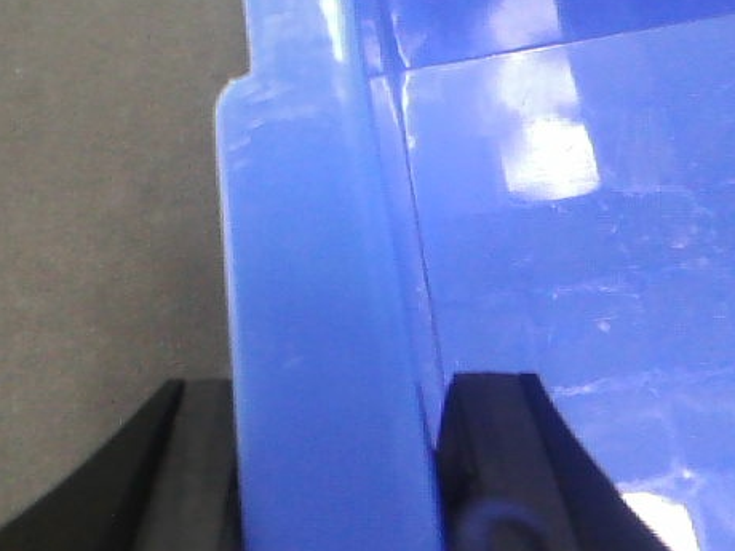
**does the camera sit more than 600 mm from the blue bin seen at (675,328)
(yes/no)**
No

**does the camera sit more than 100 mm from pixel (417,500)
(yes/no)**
No

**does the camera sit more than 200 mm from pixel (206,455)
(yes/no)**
No

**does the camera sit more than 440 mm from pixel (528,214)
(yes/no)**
No

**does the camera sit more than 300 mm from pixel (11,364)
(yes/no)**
Yes

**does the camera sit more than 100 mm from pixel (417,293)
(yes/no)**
Yes

